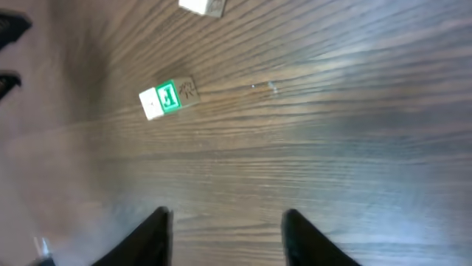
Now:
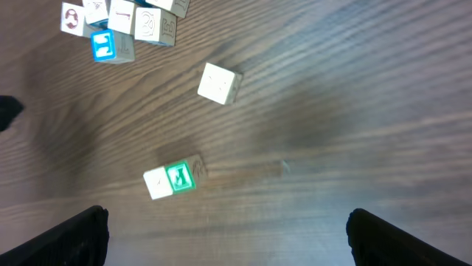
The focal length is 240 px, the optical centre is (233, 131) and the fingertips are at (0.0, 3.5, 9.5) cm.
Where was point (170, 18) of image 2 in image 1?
out of view
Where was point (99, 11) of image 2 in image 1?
out of view
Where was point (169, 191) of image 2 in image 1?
[161, 111]
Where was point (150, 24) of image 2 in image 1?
out of view
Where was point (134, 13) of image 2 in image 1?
out of view
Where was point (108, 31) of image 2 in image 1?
out of view
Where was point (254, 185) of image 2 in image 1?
[243, 108]
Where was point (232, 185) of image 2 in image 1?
[222, 108]
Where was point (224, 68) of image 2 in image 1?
out of view
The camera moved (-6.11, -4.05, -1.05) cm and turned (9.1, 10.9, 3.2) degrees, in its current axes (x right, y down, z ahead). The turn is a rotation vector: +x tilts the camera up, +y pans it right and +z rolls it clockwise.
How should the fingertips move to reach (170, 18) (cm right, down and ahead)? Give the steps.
Same point in image 1: out of view, so can't triangulate
Depth: about 24.2 cm
Right of the camera = (x - centre x) * depth / focal length = (170 - 233) * 24.2 / 240 = -6.4 cm
Down from the camera = (y - centre y) * depth / focal length = (18 - 131) * 24.2 / 240 = -11.4 cm
From the fingertips = (right, down, depth) - fingertips = (-6.4, -11.4, 24.2) - (0.0, 3.5, 9.5) = (-6.4, -14.9, 14.7) cm
Would the fingertips close on that exact spot? no
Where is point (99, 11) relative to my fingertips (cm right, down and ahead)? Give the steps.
Same point in image 1: out of view, so can't triangulate
Depth: about 25.1 cm
Right of the camera: about -14.3 cm
Down from the camera: about -12.7 cm
From the fingertips = (right, down, depth) - fingertips = (-14.3, -12.7, 25.1) - (0.0, 3.5, 9.5) = (-14.3, -16.2, 15.6) cm
Would the fingertips close on that exact spot? no
